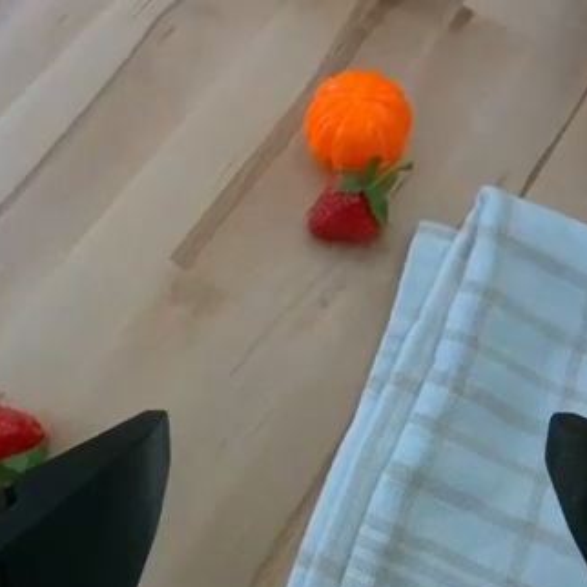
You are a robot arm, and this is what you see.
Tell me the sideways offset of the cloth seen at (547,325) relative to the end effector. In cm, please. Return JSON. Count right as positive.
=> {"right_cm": 9.0}
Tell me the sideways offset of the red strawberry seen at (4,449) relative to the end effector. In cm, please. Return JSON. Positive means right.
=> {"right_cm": -13.6}
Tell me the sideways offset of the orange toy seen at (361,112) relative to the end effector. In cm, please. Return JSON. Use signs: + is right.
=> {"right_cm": 1.5}
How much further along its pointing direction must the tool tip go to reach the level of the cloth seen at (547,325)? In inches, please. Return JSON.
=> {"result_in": 5.4}
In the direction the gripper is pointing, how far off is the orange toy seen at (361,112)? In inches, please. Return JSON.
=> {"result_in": 7.9}
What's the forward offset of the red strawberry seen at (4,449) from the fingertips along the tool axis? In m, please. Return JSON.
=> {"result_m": 0.115}
